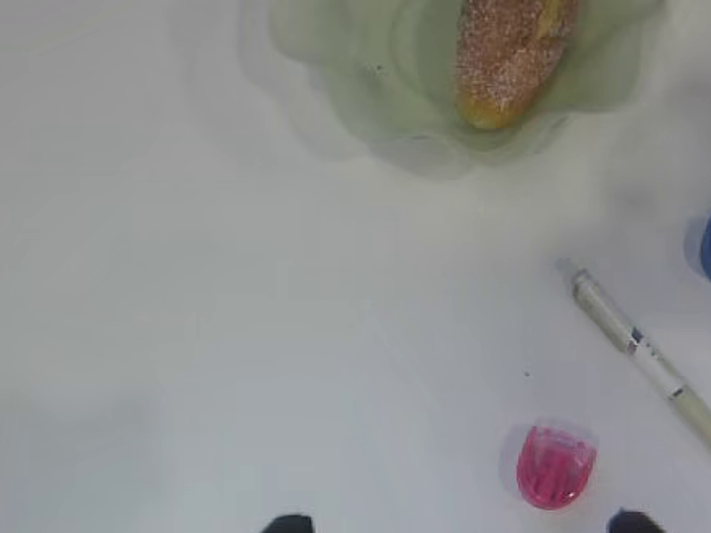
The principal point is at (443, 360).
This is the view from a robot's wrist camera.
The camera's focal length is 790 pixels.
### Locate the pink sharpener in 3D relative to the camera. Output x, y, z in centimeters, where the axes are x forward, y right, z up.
(41.2, 5.9, -5.1)

